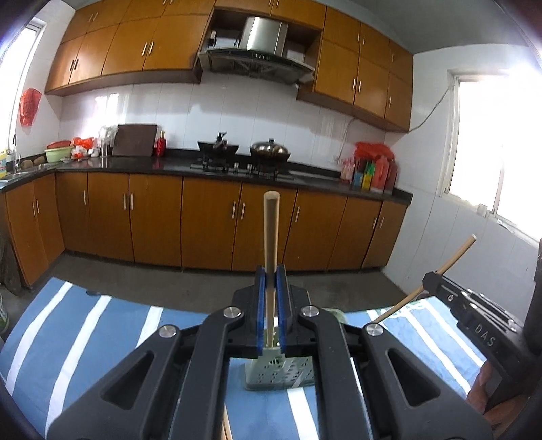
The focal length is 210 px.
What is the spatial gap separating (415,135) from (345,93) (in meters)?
0.856

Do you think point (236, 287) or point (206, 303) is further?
point (236, 287)

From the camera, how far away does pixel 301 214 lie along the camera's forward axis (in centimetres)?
146.7

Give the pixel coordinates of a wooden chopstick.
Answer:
(271,237)

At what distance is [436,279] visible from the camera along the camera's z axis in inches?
5.44

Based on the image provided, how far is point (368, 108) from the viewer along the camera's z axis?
4.837 feet

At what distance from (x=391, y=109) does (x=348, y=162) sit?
0.716 m

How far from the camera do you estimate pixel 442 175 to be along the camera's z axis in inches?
51.49

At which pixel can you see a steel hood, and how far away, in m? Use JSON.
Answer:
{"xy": [261, 51], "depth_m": 1.064}

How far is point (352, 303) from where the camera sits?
1436 mm

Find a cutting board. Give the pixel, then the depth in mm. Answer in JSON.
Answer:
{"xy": [134, 139], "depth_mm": 1431}

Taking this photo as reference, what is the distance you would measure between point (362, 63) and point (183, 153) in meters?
1.777

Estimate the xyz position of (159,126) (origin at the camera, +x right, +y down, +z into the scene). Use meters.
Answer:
(-0.975, -0.832, 1.501)

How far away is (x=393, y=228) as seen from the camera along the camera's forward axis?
67.84 inches

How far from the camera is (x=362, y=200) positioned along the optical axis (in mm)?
1535

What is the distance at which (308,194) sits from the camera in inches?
55.99

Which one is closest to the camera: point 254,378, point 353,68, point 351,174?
point 254,378

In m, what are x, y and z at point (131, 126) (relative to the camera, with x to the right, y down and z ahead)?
(-1.214, -0.829, 1.391)

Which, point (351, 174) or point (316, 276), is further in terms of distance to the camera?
point (351, 174)

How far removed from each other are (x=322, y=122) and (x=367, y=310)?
171.2 cm
